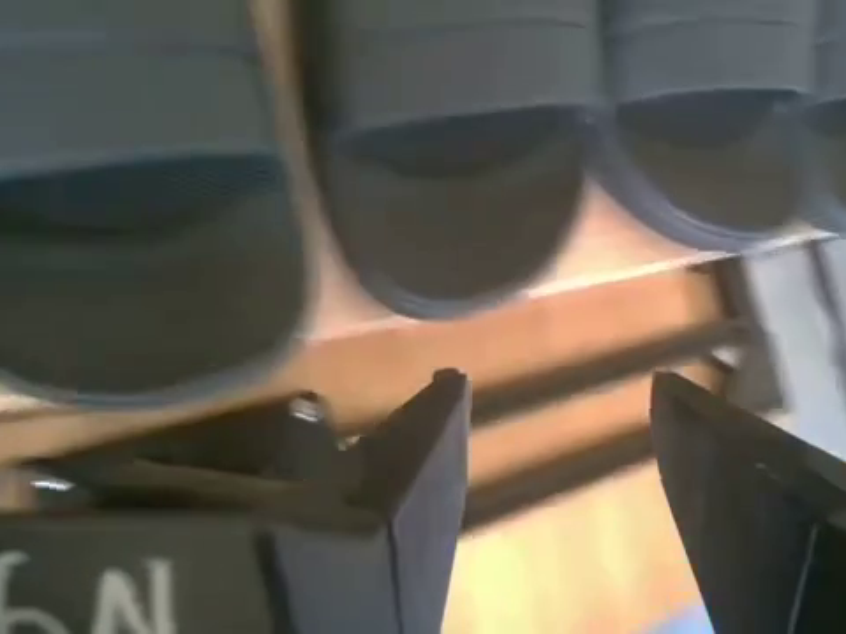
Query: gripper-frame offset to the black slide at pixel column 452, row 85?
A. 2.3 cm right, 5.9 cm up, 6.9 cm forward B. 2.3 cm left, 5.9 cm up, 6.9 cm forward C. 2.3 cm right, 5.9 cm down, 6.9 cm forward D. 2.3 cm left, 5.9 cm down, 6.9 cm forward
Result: B.
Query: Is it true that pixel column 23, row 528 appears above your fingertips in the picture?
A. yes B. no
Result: B.
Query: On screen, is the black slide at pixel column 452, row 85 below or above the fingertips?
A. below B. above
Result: B.
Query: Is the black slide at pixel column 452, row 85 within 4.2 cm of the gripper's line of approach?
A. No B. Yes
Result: A.
